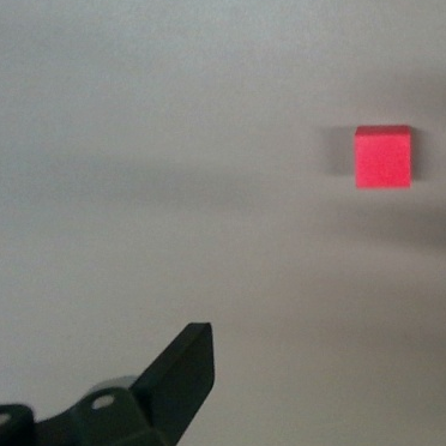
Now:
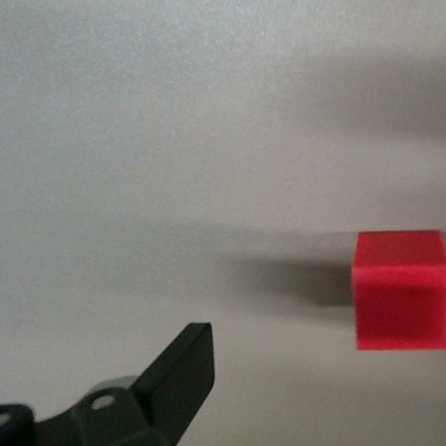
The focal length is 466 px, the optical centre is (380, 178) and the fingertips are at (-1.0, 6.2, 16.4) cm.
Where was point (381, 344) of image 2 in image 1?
[371, 184]
